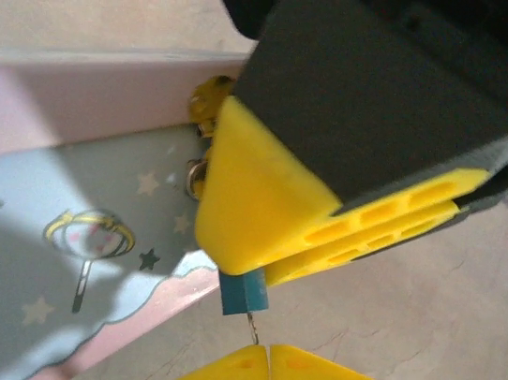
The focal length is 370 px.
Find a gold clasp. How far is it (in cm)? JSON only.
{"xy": [205, 101], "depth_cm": 9.5}
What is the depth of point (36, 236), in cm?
7.3
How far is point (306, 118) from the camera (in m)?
0.07
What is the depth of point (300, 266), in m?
0.10
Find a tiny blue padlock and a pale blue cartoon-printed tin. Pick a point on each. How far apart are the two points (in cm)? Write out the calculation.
Tiny blue padlock: pixel (245, 292), depth: about 9.4 cm
Pale blue cartoon-printed tin: pixel (86, 272), depth: about 8.4 cm
Difference in the image plane: about 3.6 cm
Depth difference = 9.4 - 8.4 = 1.0 cm
Total distance = sqrt(difference in the image plane^2 + depth difference^2) = sqrt(3.6^2 + 1.0^2) = 3.7 cm
